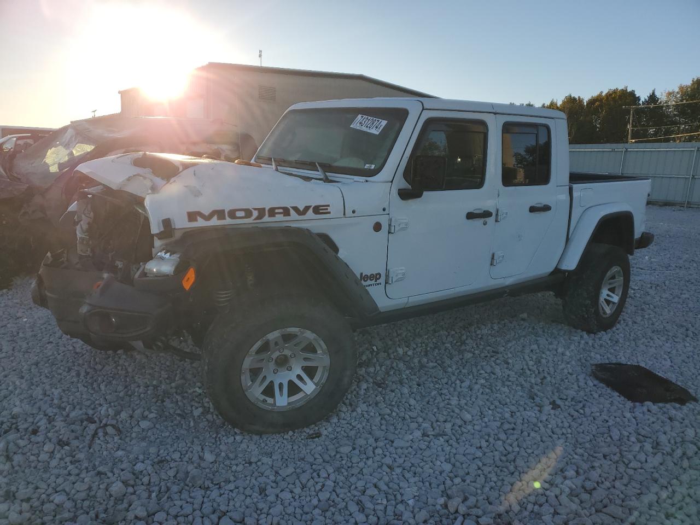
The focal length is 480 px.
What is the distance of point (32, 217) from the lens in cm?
546

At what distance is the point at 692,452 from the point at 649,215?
13934 mm

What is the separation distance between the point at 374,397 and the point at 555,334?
2.21m

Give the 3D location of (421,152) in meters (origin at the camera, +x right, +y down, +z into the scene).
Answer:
(0.50, -0.77, 3.39)

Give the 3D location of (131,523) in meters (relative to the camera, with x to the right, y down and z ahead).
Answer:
(-1.03, 1.24, 2.29)

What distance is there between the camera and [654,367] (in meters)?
4.09

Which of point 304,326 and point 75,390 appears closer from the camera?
point 304,326

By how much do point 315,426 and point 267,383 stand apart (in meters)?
0.47

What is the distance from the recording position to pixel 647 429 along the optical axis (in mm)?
3160

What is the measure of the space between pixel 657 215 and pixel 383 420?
15.0 m

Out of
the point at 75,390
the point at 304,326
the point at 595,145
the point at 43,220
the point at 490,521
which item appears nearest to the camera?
the point at 490,521

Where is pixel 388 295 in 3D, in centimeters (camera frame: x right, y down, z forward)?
(26, 22, 335)

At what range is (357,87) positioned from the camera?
19641 millimetres

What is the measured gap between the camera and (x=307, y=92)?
61.1 ft

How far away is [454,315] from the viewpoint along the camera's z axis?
16.9 feet

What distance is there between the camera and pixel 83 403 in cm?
326

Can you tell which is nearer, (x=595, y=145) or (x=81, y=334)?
(x=81, y=334)

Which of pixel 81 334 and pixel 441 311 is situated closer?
pixel 81 334

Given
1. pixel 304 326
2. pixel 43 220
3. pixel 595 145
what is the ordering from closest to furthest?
1. pixel 304 326
2. pixel 43 220
3. pixel 595 145

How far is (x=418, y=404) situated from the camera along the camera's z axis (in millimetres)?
3432

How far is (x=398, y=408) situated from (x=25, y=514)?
2.17 meters

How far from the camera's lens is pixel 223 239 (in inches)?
103

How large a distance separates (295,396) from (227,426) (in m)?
0.48
